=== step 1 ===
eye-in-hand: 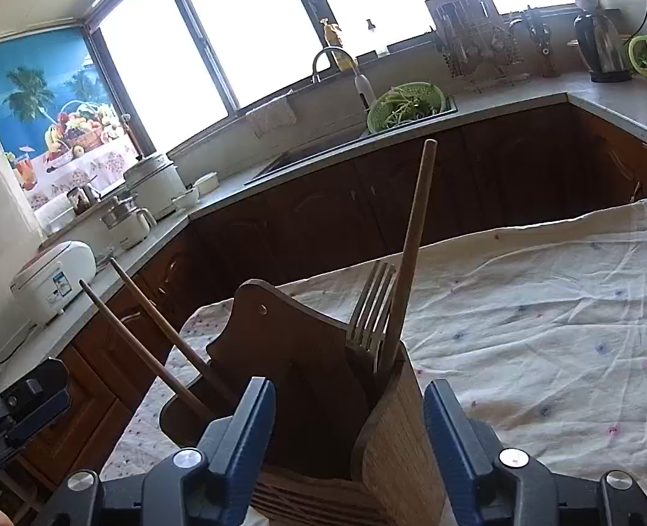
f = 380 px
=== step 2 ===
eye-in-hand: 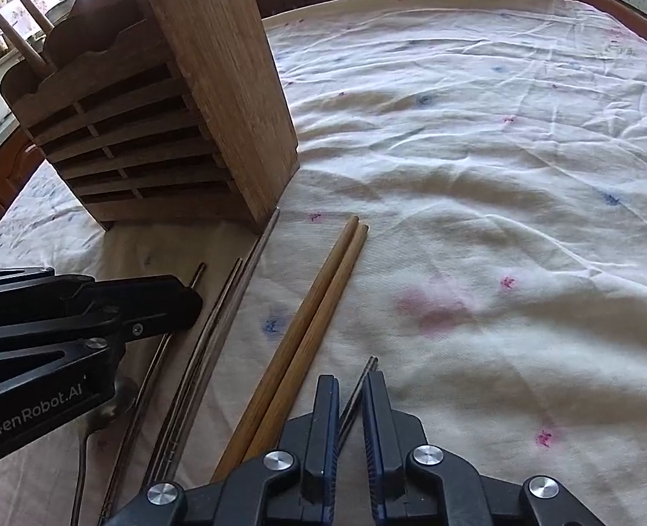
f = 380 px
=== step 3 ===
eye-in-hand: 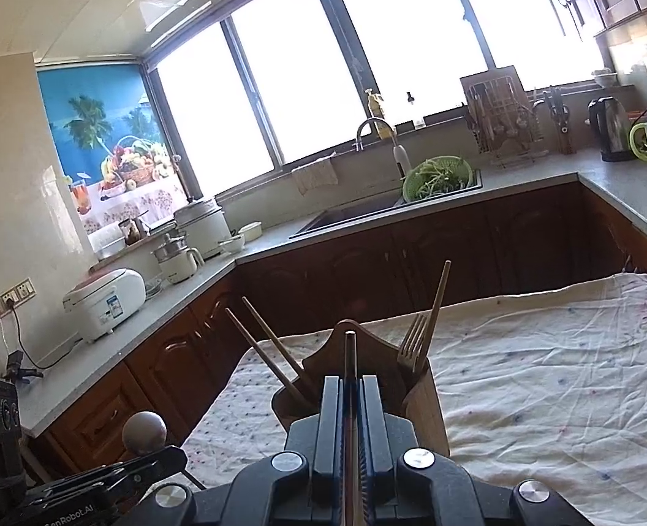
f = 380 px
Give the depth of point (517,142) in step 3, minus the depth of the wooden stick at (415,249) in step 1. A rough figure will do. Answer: 125 cm
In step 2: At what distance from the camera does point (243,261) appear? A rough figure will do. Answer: about 18 cm
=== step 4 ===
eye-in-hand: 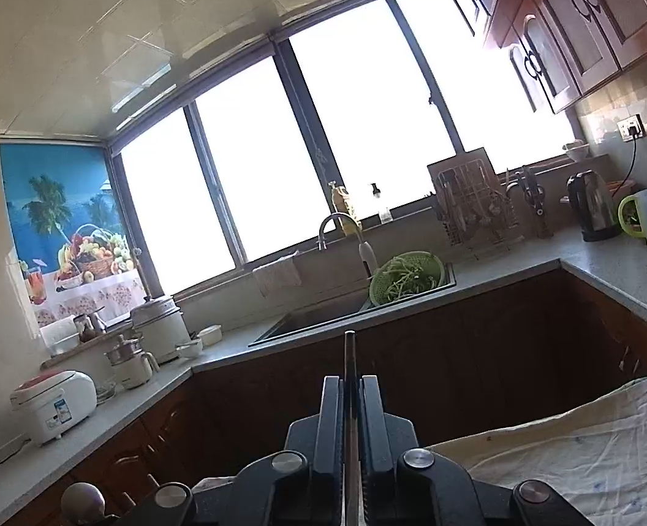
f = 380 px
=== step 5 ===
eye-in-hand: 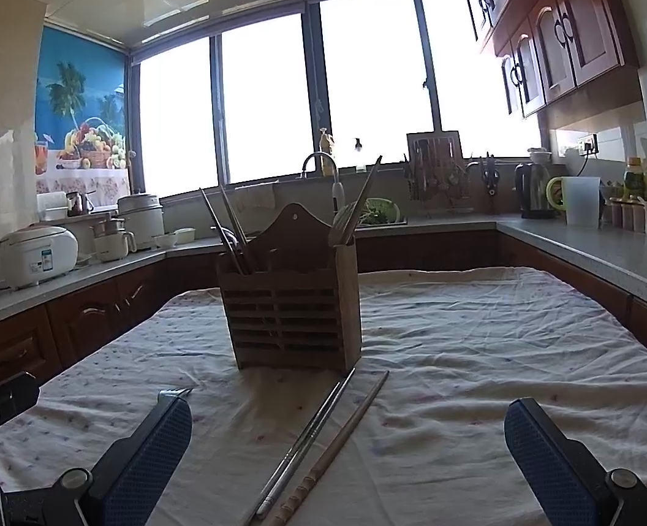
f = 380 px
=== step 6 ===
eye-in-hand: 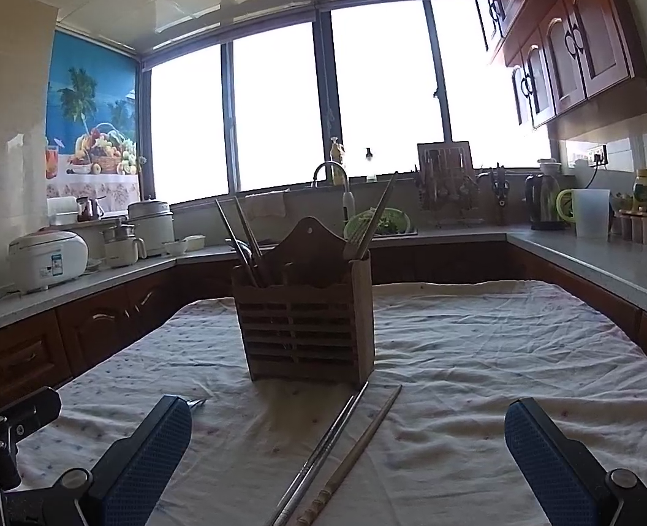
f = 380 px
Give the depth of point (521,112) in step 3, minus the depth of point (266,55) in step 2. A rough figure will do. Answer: 116 cm
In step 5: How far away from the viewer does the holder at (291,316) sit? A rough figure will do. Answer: about 40 cm
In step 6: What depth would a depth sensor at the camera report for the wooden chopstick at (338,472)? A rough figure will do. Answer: about 25 cm
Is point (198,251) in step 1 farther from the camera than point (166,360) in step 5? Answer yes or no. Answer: yes
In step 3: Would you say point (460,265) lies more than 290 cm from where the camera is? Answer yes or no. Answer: no
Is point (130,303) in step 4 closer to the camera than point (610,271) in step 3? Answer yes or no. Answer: no
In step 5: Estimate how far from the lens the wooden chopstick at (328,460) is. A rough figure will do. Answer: about 25 cm
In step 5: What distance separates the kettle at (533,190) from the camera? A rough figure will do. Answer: about 131 cm
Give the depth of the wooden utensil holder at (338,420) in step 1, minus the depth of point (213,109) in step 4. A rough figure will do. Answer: -187 cm
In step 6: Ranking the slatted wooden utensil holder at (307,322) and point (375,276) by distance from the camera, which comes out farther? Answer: point (375,276)
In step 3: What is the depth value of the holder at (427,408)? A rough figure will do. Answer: about 31 cm
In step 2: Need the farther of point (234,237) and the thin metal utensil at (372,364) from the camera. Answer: point (234,237)
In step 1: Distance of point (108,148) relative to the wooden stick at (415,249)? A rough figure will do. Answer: about 230 cm
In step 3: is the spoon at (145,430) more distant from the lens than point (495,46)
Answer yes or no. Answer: no
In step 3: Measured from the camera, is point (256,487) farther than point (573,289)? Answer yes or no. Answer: no
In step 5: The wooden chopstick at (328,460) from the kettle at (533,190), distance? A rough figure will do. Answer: about 141 cm
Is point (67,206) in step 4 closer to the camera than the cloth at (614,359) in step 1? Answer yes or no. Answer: no
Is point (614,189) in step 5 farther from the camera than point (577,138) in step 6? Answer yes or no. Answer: no
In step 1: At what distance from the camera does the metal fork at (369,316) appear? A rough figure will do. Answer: about 17 cm
